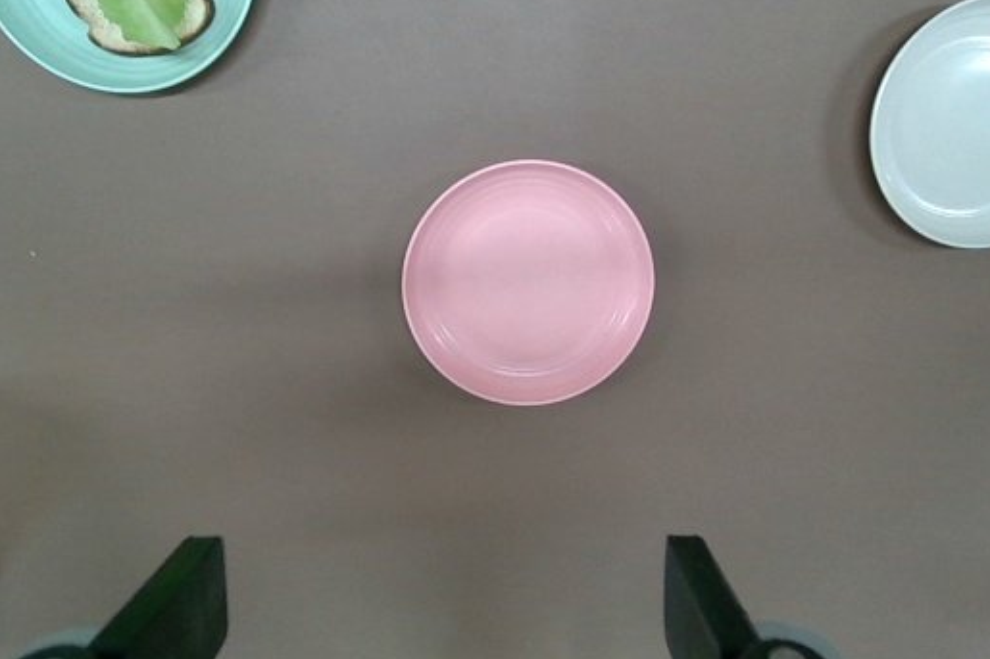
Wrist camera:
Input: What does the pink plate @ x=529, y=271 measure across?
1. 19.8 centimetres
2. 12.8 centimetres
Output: 1.
